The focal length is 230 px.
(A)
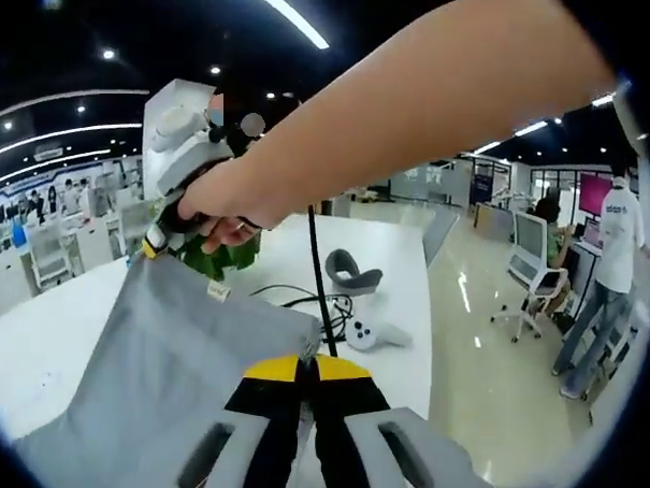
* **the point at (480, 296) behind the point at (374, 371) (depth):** 184 cm.
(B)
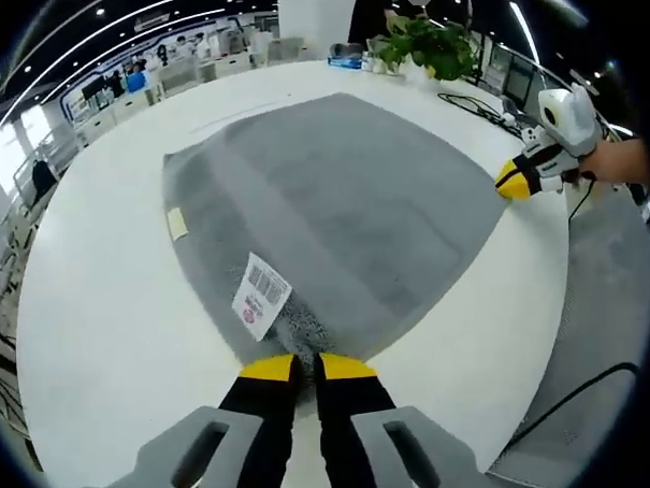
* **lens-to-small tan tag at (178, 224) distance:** 19 cm.
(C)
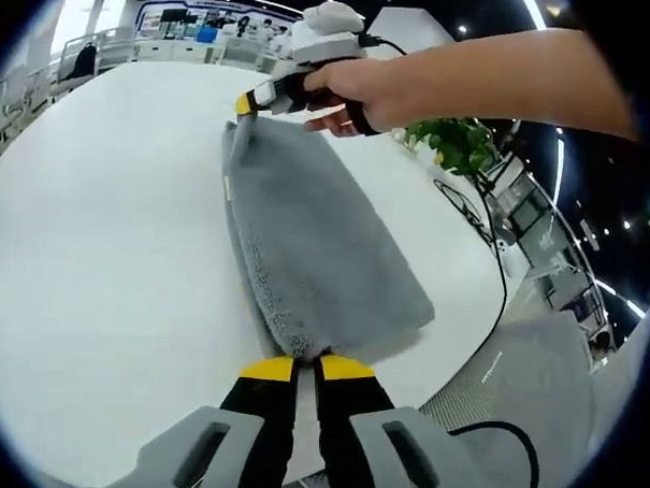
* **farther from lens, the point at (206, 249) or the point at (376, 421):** The point at (206, 249).
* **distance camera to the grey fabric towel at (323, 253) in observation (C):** 19 cm.
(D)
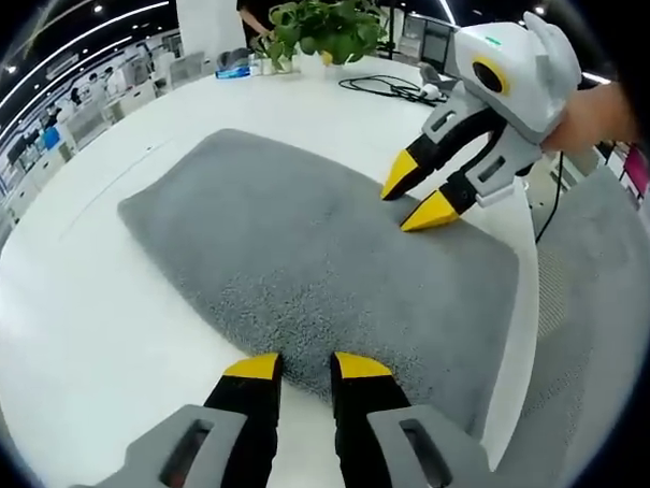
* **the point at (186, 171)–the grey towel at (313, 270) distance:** 19 cm.
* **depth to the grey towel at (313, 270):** 15 cm.
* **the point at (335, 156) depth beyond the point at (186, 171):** 4 cm.
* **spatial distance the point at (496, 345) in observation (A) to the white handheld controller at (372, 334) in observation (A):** 184 cm.
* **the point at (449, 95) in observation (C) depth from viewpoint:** 12 cm.
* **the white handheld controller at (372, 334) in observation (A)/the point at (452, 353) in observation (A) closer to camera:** The white handheld controller at (372, 334) in observation (A).
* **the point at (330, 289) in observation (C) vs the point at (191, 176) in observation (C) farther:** The point at (191, 176) in observation (C).
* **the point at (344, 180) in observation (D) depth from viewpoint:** 21 cm.
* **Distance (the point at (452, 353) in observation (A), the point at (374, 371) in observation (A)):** 156 cm.
